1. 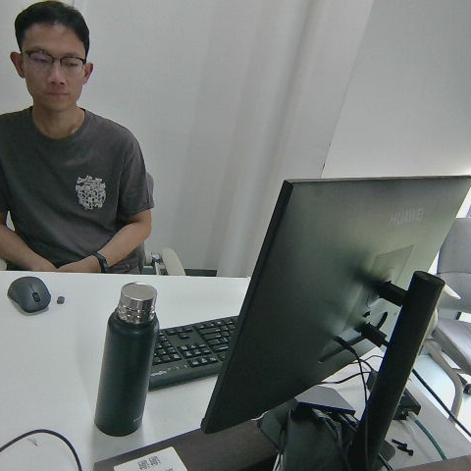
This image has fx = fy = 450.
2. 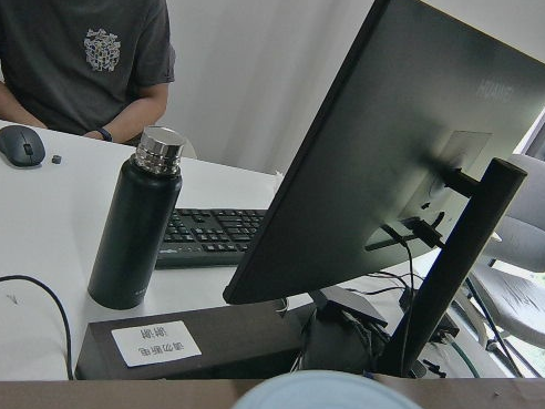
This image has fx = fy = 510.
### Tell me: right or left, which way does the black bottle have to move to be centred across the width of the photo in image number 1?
right

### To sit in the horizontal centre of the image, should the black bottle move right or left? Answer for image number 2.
right

